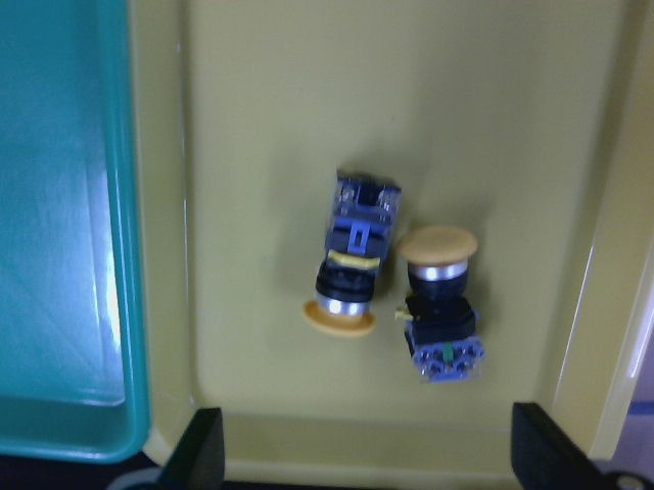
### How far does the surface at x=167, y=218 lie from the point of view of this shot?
24 cm or so.

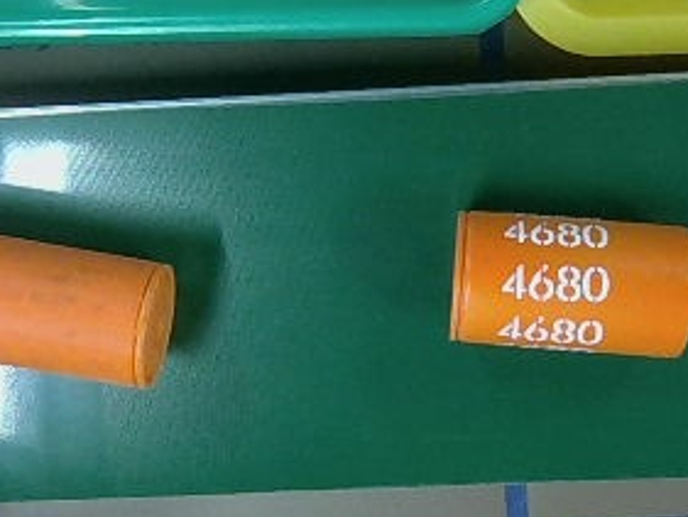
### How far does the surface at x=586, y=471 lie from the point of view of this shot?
42 cm or so.

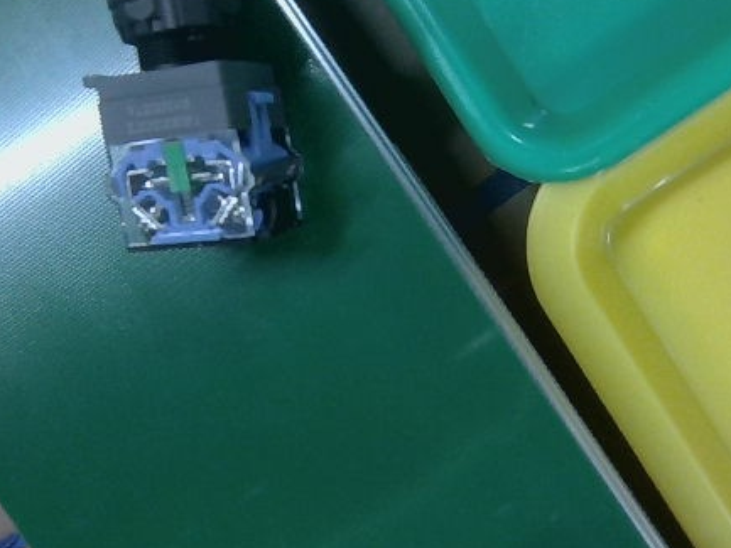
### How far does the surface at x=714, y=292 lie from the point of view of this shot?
24 cm or so.

